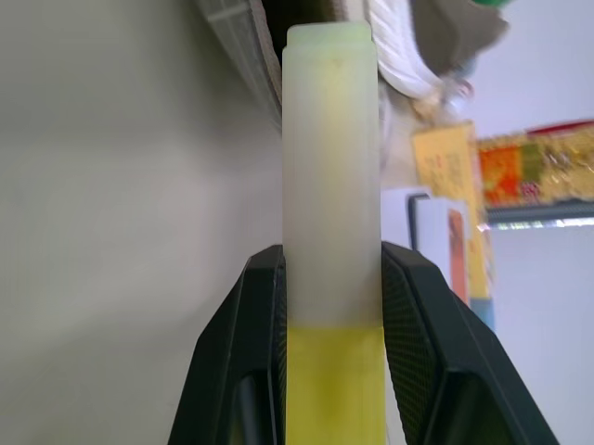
How far does the point at (286, 261) lie from the point of view of this shot? -> ~9.0 cm
Find a highlighter. Give the pixel, then the depth in centimetres. Don't guess: give not visible if it isn't shown. -> (331, 167), 9.0 cm
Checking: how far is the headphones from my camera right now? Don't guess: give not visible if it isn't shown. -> not visible
